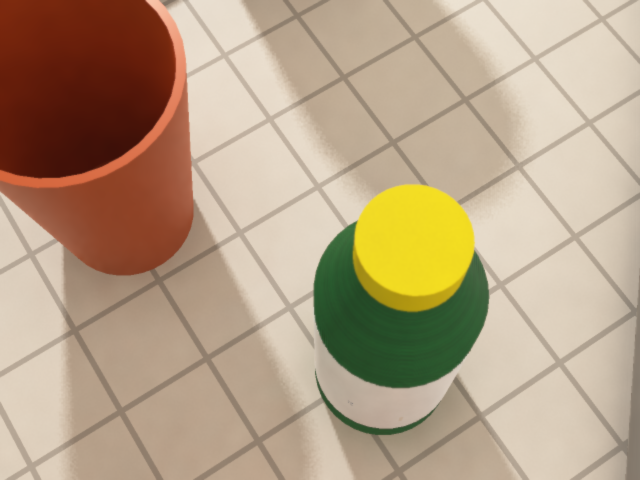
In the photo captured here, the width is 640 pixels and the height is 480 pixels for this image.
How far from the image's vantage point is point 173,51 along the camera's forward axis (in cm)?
29.2

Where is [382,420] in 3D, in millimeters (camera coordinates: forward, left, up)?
(325, -22, -62)

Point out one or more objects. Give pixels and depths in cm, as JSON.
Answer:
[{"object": "cup", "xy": [91, 116], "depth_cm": 36.3}]

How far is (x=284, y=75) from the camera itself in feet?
1.346

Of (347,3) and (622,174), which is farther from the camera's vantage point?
(347,3)

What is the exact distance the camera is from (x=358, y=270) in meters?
0.240

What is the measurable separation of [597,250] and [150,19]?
200 millimetres

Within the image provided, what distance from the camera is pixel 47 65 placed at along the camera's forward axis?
330mm

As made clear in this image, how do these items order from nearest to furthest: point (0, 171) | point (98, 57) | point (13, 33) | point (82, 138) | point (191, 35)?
1. point (0, 171)
2. point (13, 33)
3. point (98, 57)
4. point (82, 138)
5. point (191, 35)

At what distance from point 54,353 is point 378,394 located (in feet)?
0.471

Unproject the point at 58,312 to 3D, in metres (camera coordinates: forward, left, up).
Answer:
(0.371, 0.103, -0.029)

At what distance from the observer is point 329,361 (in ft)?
0.950

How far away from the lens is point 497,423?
1.165 feet

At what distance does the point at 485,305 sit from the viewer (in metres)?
0.269

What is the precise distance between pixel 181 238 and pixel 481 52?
0.512ft

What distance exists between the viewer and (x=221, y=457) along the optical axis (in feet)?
1.150

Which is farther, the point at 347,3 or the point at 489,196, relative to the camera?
the point at 347,3

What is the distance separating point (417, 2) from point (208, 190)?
0.130m
